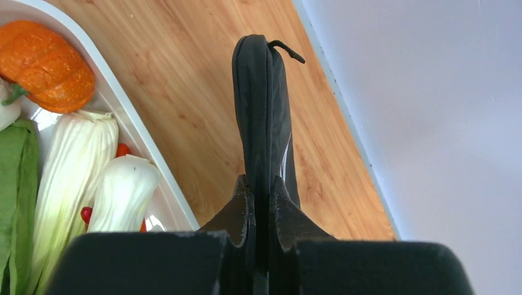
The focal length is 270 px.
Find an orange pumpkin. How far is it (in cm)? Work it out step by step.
Location: (42, 64)
Edge pixels: (24, 89), (64, 39)
Span in the image = √((64 - 24)² + (89 - 39)²) = 64 px
Actual span ≈ 5.2 cm
Distance = focal length · actual span / span in the image = 270 · 5.2 / 64 = 21.9 cm
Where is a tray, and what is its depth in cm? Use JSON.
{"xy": [169, 216], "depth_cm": 33.3}
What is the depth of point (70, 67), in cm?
22.6
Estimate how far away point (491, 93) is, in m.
0.356
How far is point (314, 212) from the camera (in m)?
0.517
